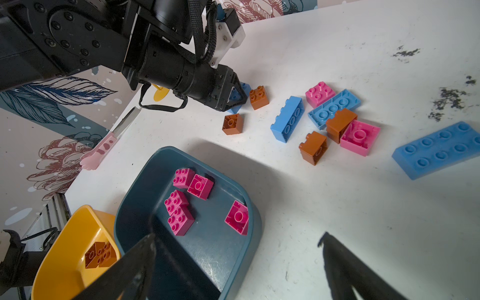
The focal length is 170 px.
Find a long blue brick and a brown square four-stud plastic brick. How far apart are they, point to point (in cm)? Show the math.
Long blue brick: pixel (292, 111), depth: about 25.9 cm
Brown square four-stud plastic brick: pixel (232, 127), depth: about 32.6 cm
Offset across the image: about 9.6 cm
Depth offset = 32.6 - 25.9 = 6.7 cm
Straight-line distance = sqrt(offset across the image^2 + depth offset^2) = sqrt(9.6^2 + 6.7^2) = 11.7 cm
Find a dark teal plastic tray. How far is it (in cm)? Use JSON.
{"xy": [202, 260], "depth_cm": 25.3}
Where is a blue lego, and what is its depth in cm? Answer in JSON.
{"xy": [345, 100], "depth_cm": 25.0}
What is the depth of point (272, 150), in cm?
28.2
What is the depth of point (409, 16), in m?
0.273
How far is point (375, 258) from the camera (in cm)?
17.4
